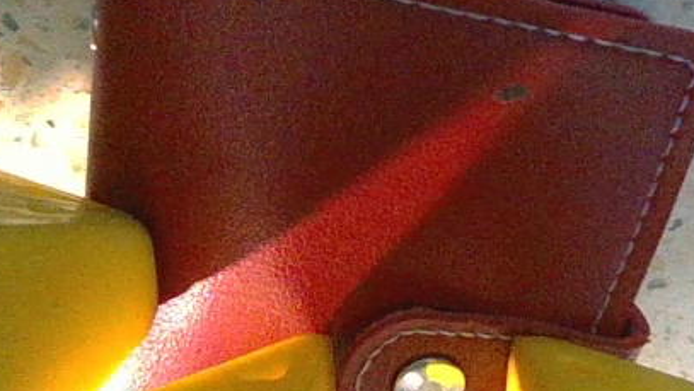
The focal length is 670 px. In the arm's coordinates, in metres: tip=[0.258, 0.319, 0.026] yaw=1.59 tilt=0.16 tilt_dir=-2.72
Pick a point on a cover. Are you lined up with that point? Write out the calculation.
Cover: pixel (394, 147)
Where the gripper would land: (423, 369)
Offset right in the picture ≈ -0.003 m
Offset up in the picture ≈ 0.033 m
Picture right, in the arm's axes = (cos(yaw), sin(yaw)) = (cos(1.59), sin(1.59)) = (-0.019, 1.000)
Picture up, in the arm's axes = (-sin(yaw), cos(yaw)) = (-1.000, -0.019)
Move = offset right · picture right + offset up · picture up = -0.003 · (-0.019, 1.000) + 0.033 · (-1.000, -0.019) = (-0.033, -0.004) m
Goal = tip + move = (0.258, 0.319) + (-0.033, -0.004) = (0.225, 0.315) m
Length of the move = √((-0.033)² + (-0.004)²) = 0.033 m
Lined up (within 0.02 m)? 0.033 ≥ 0.02, so no
